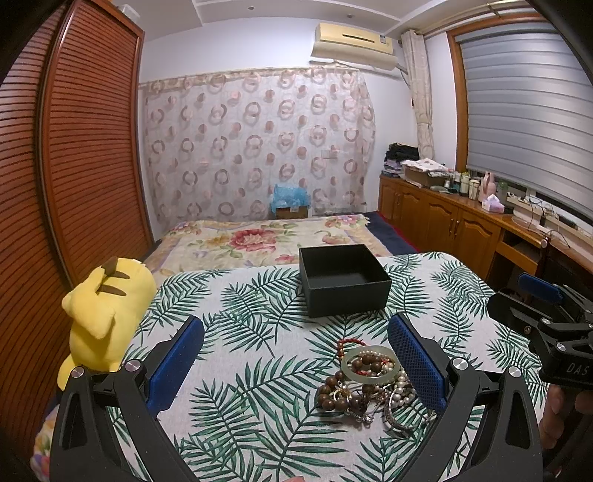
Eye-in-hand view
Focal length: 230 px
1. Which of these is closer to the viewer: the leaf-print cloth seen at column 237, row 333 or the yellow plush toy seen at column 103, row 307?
I'd say the leaf-print cloth.
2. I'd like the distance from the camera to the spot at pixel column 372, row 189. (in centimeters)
230.4 centimeters.
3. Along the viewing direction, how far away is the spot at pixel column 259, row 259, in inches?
Approximately 42.5 inches.
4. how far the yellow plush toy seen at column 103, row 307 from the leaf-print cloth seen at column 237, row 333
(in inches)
It comes to 16.3 inches.
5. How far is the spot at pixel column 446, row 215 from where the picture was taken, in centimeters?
Roughly 138.4 centimeters.
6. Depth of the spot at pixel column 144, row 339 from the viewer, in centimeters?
Maybe 27.9 centimeters.
